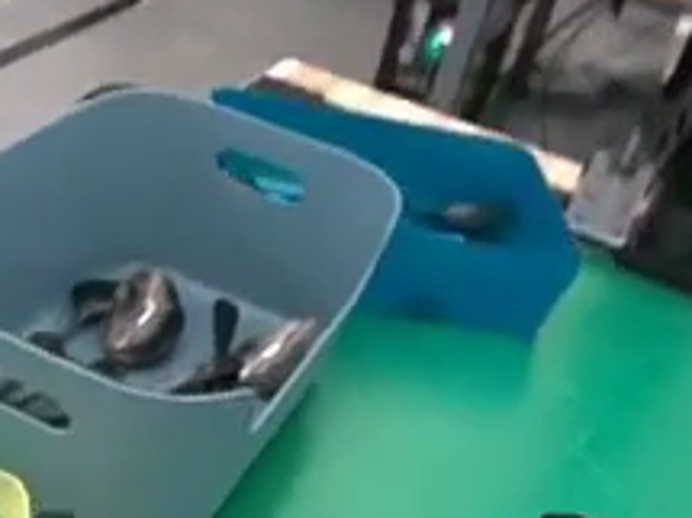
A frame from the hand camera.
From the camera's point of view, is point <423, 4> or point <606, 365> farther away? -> Point <423, 4>
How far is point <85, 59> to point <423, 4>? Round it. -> 95 centimetres
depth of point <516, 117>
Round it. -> 285 centimetres
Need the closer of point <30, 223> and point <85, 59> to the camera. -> Point <30, 223>
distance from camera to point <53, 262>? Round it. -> 58 centimetres
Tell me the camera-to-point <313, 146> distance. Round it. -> 61 centimetres
